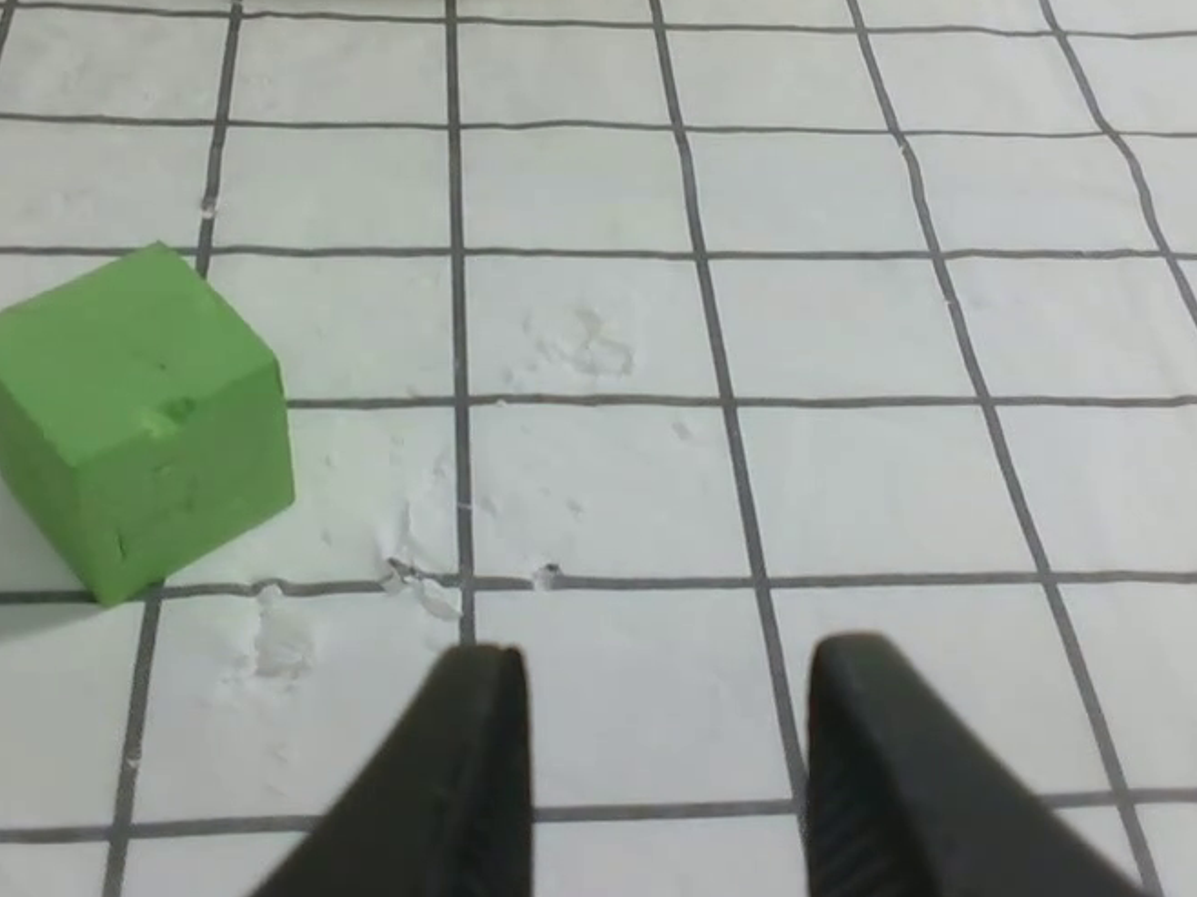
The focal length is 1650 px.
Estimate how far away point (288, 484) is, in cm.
26.3
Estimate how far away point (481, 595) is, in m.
0.258
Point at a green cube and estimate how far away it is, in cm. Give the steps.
Location: (131, 415)
Opposite edges: (71, 281), (207, 552)
Apparent size = √((207 − 71)² + (552 − 281)²) = 303 px
True size ≈ 4.6 cm
Distance from the camera = focal length × true size / apparent size = 1650 × 4.6 / 303 = 25.0 cm
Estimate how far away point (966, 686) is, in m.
0.252
